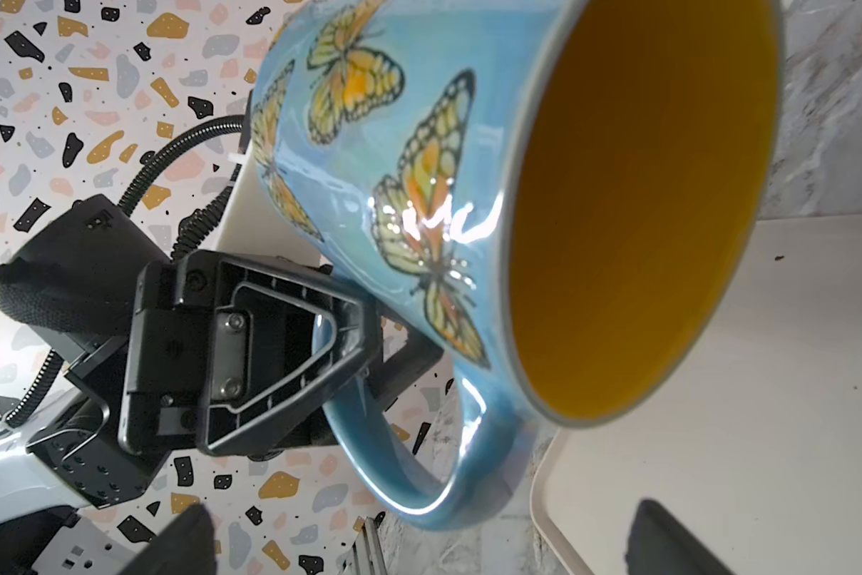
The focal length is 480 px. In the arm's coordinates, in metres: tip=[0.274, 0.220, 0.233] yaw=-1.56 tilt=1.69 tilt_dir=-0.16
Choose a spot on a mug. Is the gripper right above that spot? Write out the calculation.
Mug: at (515, 112)
Spot straight below the gripper: below the picture
Error right in the picture ≈ 0.066 m
Error up in the picture ≈ -0.018 m, ignoring height (the point only appears above the landing spot because of the viewpoint)
Picture right, in the arm's axes = (cos(yaw), sin(yaw)) = (cos(-1.56), sin(-1.56)) = (0.011, -1.000)
Picture up, in the arm's axes = (-sin(yaw), cos(yaw)) = (1.000, 0.011)
Move = error right × picture right + error up × picture up = 0.066 × (0.011, -1.000) + (-0.018) × (1.000, 0.011) = (-0.017, -0.066) m
Goal = tip + move = (0.274, 0.220) + (-0.017, -0.066) = (0.257, 0.154) m
Length of the move = √((-0.017)² + (-0.066)²) = 0.068 m
Lined up (within 0.02 m)? 0.068 ≥ 0.02, so no
